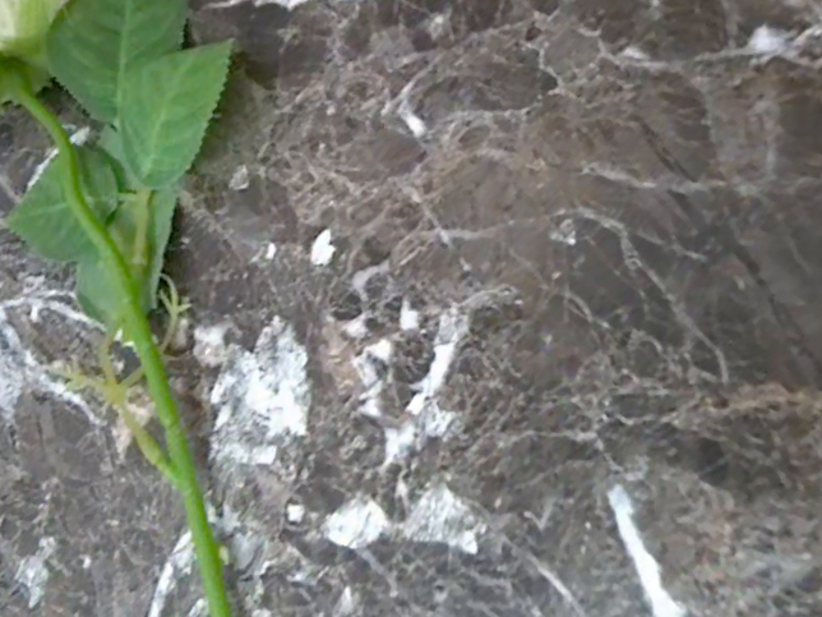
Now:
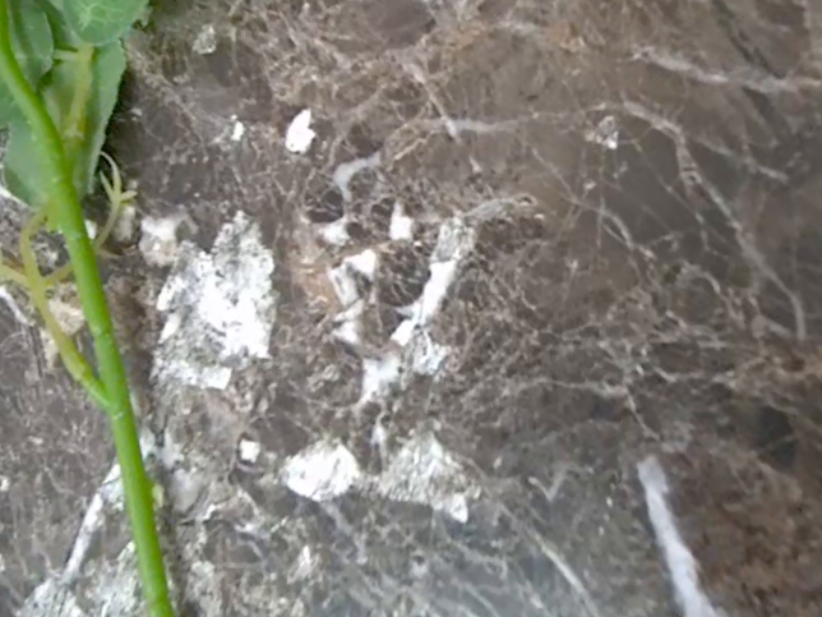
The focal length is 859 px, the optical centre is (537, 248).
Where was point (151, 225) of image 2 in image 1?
[202, 333]
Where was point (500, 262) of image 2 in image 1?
[490, 341]
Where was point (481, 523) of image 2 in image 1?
[488, 553]
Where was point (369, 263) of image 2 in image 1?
[385, 350]
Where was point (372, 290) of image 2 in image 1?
[388, 372]
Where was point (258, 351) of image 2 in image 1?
[298, 430]
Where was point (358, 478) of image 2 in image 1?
[386, 526]
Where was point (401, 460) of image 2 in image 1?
[420, 508]
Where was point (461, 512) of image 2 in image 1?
[471, 546]
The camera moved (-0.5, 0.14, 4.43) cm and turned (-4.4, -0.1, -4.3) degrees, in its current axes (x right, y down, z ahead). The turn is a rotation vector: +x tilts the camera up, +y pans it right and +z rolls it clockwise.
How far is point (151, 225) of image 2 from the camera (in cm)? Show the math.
Match in image 1: (202, 333)
Lens distortion: small
With the camera's turn undone = (202, 333) rotated by (4.4, 0.1, 4.3) degrees = (202, 242)
Disparity in x = 202 − 151 = 51 px
Pixels from centre = 202 − 537 = -335 px
Depth = (focal length × move right − pixels from centre × move ahead) ÷ disparity = (859 × (-0.5) − (-335) × 4.43) ÷ 51 = (-429.5 − (-1484.05)) ÷ 51 = 1054.55 ÷ 51 = 20.7 cm
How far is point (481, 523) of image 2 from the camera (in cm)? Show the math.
Match in image 1: (488, 553)
Lens distortion: small, but non-square pixels can throw off triangulation
Estimated depth ≈ 16.4 cm
